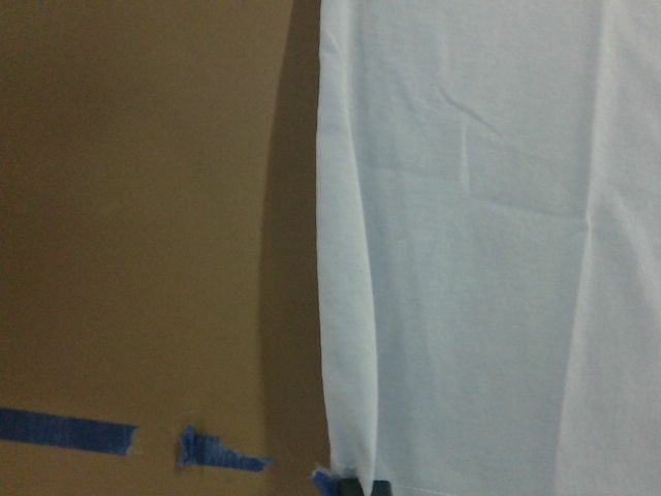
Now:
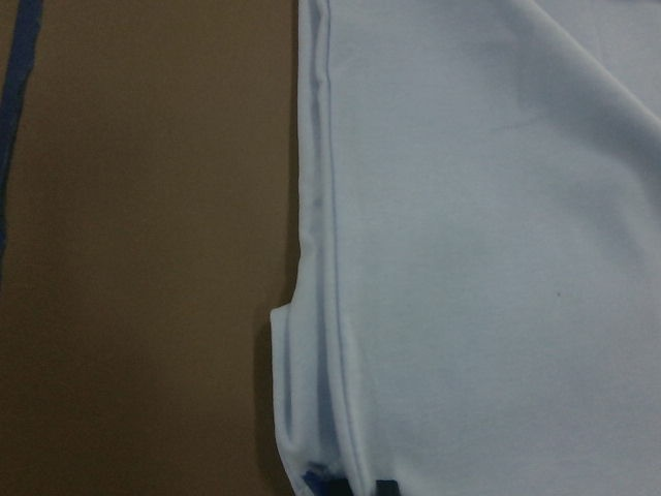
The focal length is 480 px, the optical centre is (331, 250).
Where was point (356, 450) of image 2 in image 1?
[329, 14]
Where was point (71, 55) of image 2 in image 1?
out of view
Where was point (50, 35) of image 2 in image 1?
out of view
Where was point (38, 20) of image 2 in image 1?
out of view
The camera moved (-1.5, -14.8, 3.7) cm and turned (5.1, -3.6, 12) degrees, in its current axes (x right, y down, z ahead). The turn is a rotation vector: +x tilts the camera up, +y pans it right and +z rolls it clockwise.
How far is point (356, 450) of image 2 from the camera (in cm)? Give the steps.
In image 1: (329, 14)
Lens distortion: small
With the camera's turn undone = (329, 14) rotated by (-5.1, 3.6, -12) degrees = (316, 67)
Disparity in y = 67 - 450 = -383 px
Pixels from centre = 67 - 250 = -183 px
Depth = (focal length · move down - pixels from centre · move ahead) / disparity = (480 · (-14.8) - (-183) · 3.7) / (-383) = (-7104 - (-677.1)) / (-383) = -6426.9 / (-383) = 16.8 cm
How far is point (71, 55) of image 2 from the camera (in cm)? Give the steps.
In image 1: out of view, so can't triangulate
Estimated depth ≈ 19.7 cm
